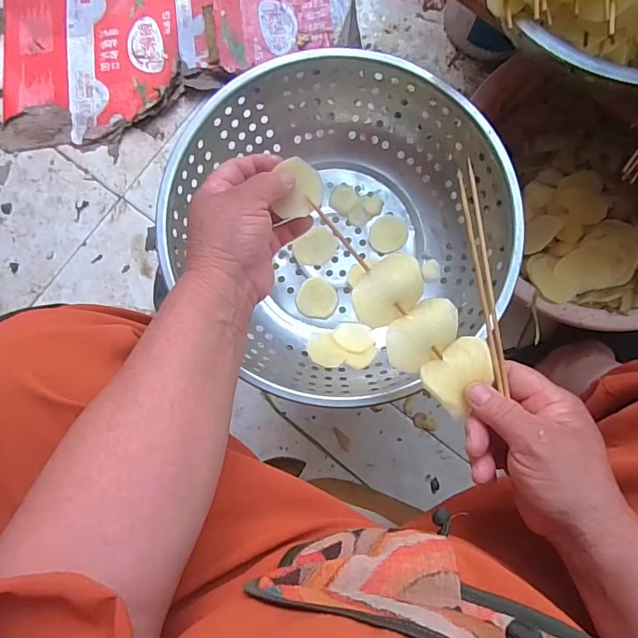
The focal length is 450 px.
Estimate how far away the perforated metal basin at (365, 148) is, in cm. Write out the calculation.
Opposite edges: (155, 227), (525, 227)
Real size ~ 38.0 cm
Size in pixels = 525 - 155 = 370 px
Depth = focal length * real size / size in pixels = 450 * 38.0 / 370 = 46.2 cm
